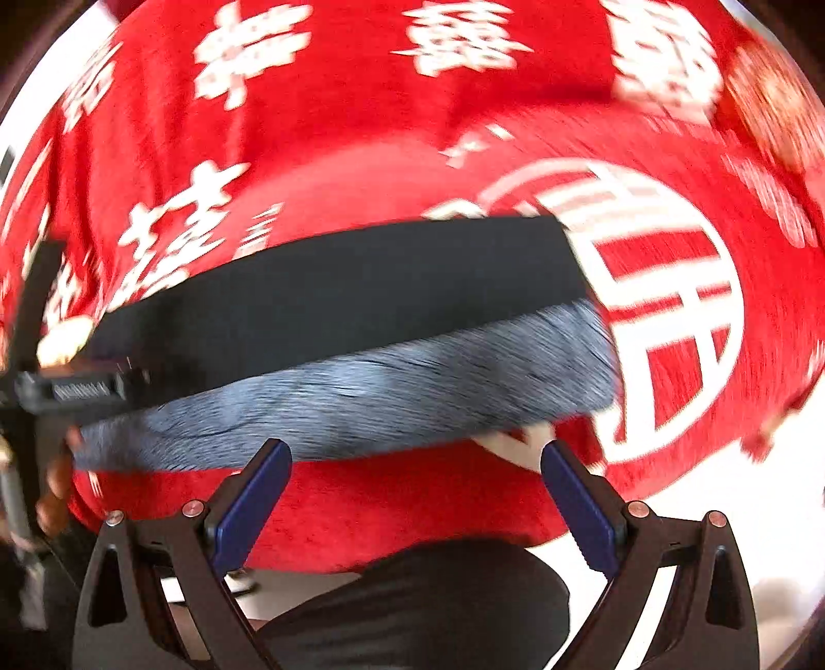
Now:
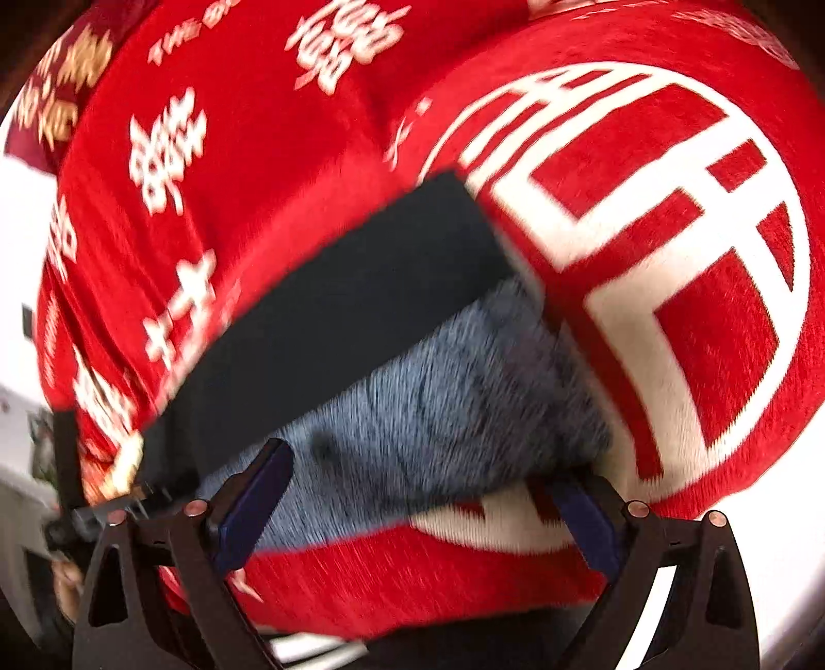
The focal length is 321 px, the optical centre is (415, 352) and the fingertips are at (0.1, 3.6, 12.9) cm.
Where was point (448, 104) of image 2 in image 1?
[526, 145]
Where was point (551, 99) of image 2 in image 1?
[617, 195]
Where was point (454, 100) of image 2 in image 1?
[532, 144]
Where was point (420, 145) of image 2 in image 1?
[493, 166]
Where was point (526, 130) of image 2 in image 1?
[596, 208]
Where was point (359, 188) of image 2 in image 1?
[423, 172]
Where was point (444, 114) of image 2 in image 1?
[521, 152]
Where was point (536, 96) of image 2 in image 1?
[607, 186]
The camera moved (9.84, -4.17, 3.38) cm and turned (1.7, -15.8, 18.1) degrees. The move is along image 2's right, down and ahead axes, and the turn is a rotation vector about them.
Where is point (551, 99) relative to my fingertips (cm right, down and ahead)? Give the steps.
Same point in image 1: (617, 195)
Lens distortion: too large to triangulate
Depth by eye: about 11.9 cm
Right of the camera: about 7.3 cm
Down from the camera: about -13.5 cm
Offset = (right, down, depth) - fingertips = (7.3, -13.5, 11.9) - (0.1, 3.6, 12.9) = (7.2, -17.1, -1.0) cm
Between the fingers? no
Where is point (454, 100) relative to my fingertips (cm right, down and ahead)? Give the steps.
Same point in image 1: (532, 144)
Lens distortion: too large to triangulate
Depth by eye: about 20.7 cm
Right of the camera: about 3.3 cm
Down from the camera: about -21.2 cm
Offset = (right, down, depth) - fingertips = (3.3, -21.2, 20.7) - (0.1, 3.6, 12.9) = (3.2, -24.8, 7.8) cm
Between the fingers? no
